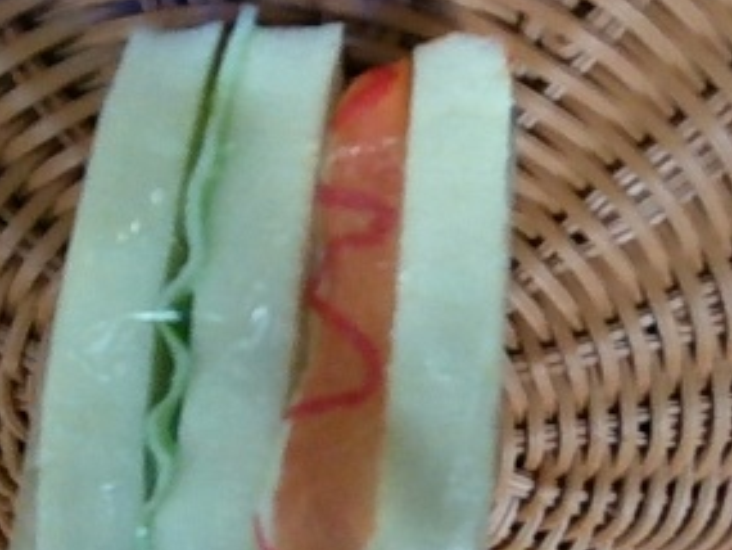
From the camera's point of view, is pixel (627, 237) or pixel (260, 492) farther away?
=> Pixel (627, 237).
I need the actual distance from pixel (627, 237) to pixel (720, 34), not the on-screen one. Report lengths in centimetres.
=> 3.0 centimeters.
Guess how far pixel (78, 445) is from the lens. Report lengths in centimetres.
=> 11.2 centimeters.
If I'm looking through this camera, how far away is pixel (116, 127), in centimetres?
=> 11.9 centimeters.
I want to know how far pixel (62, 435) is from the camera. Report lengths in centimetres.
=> 11.2 centimeters.
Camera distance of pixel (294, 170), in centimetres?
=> 11.5 centimeters.
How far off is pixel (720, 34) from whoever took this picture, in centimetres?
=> 13.2 centimeters.
